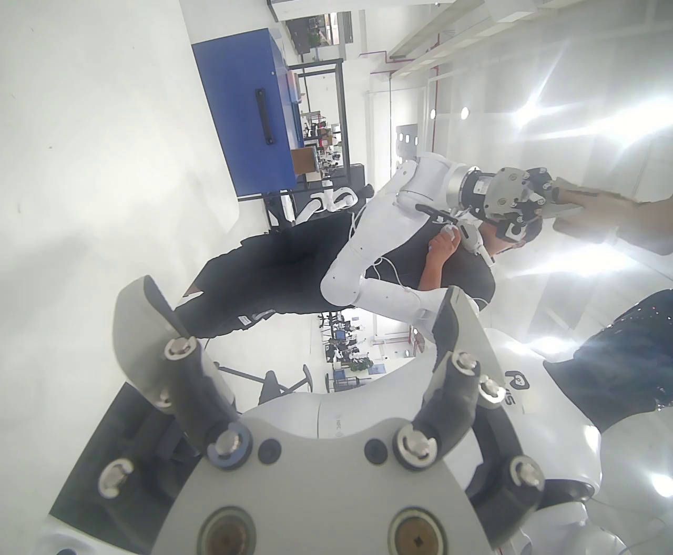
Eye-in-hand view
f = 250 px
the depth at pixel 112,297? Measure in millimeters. 267 millimeters
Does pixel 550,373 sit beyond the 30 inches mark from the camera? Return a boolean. false
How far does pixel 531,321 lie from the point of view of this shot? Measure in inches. 175.3 inches
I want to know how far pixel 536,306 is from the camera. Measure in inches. 169.5 inches
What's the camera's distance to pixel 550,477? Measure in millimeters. 286 millimeters
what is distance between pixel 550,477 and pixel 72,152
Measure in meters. 0.660 meters
